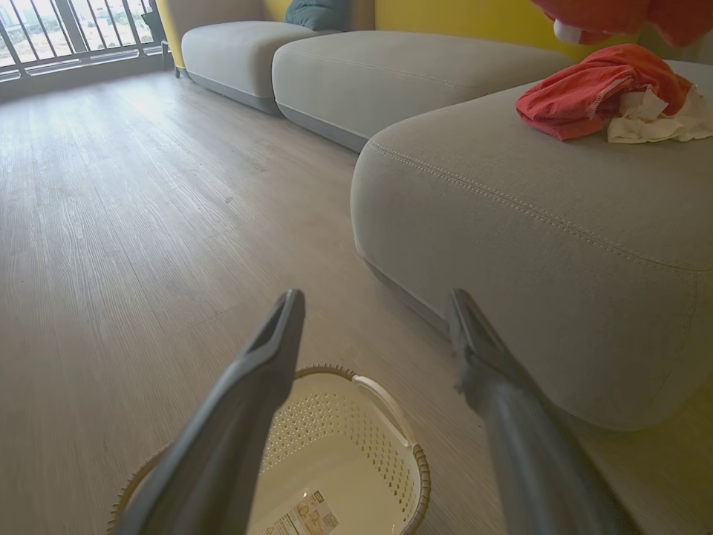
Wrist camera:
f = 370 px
point (197, 137) camera depth:
160 cm
point (166, 183) camera depth:
128 cm
point (370, 484) camera depth:
49 cm
point (681, 269) camera depth:
31 cm
point (648, 439) camera depth:
51 cm
